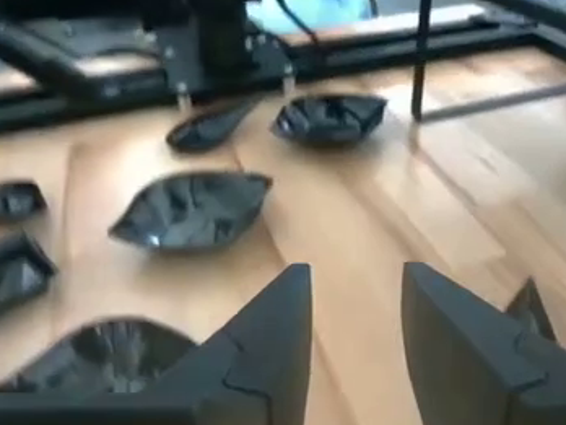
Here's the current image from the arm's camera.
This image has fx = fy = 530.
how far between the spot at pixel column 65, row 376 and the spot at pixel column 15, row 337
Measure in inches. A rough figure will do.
They're about 3 in apart.
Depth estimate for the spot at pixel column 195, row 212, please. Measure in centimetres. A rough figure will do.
About 35 cm.
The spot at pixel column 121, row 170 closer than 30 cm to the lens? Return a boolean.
False
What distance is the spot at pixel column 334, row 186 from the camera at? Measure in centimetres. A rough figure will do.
I'd estimate 40 cm.
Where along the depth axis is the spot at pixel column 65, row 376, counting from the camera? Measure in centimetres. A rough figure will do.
25 cm, roughly.
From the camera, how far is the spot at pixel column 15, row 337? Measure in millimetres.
The spot at pixel column 15, row 337 sits about 300 mm away.
